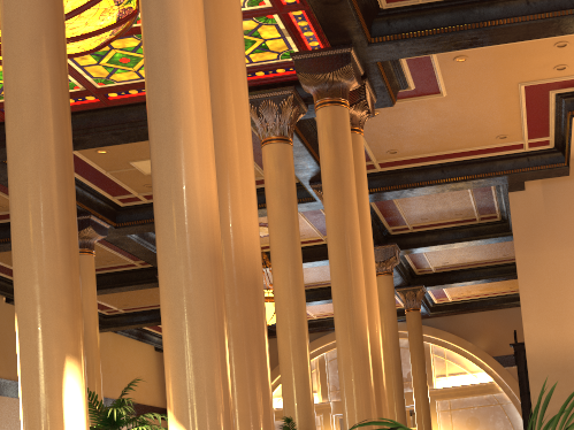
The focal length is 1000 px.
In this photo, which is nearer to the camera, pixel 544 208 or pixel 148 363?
pixel 544 208

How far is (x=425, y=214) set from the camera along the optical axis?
18.3 metres

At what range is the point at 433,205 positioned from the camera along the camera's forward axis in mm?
17756

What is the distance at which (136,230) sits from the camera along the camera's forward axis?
1697cm

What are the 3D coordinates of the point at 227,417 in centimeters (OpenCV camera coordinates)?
(-32, 110, 551)

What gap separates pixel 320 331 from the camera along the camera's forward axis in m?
27.6

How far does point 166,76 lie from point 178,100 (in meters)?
0.15

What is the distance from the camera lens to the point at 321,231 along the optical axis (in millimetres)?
18940

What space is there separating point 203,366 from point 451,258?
16673mm

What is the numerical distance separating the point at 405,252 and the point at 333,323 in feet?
26.1

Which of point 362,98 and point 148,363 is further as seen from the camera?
point 148,363

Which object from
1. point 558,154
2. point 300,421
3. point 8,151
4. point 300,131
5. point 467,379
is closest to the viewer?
point 8,151

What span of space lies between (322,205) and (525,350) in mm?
3991

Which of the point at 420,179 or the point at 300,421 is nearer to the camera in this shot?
the point at 300,421

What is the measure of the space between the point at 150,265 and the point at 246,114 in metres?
13.8

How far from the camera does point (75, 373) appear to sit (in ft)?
19.0

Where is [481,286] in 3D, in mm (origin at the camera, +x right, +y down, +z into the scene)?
(4856, 1750, 24972)

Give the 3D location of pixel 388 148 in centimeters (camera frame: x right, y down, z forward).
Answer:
(145, -96, 1487)

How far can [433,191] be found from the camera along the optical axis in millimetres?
15943

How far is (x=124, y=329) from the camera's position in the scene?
81.9 feet

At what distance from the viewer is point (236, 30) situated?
23.0ft

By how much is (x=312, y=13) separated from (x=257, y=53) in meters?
1.42

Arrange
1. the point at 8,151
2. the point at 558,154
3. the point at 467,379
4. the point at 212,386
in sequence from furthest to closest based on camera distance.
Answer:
the point at 467,379 > the point at 558,154 > the point at 8,151 > the point at 212,386
